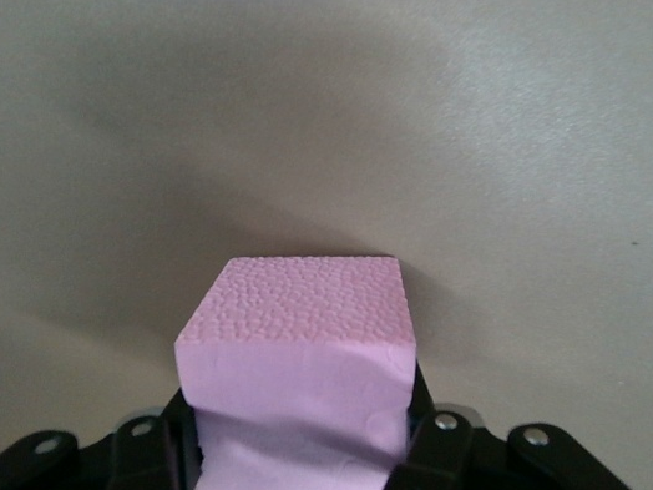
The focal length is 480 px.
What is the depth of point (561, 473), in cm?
9.4
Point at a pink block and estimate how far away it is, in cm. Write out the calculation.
Location: (294, 349)
Opposite edges: (180, 376), (413, 376)
Size in the image = 413 - 180 = 233 px
Physical size ≈ 5.7 cm
Distance from the camera = focal length × physical size / size in the image = 480 × 5.7 / 233 = 11.7 cm
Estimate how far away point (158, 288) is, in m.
0.18
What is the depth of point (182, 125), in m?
0.16
